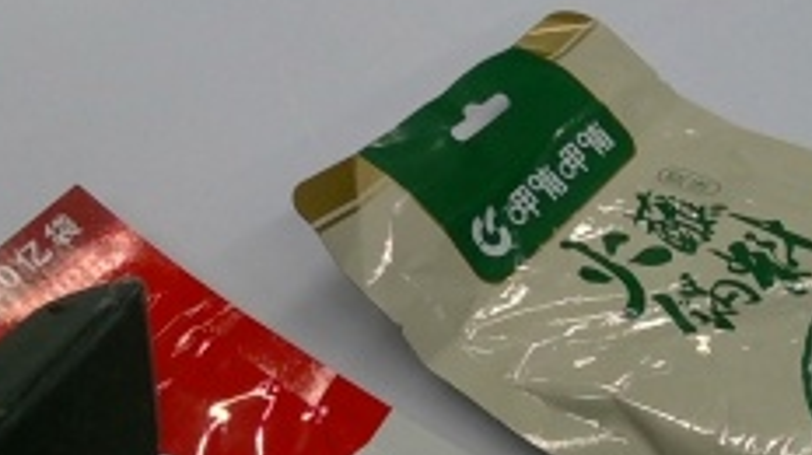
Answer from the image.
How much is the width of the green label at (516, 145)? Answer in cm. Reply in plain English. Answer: The true width of the green label at (516, 145) is 4.8 cm.
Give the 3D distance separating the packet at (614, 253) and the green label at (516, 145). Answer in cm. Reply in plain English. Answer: A straight line from the packet at (614, 253) to the green label at (516, 145) would be 4.0 cm long.
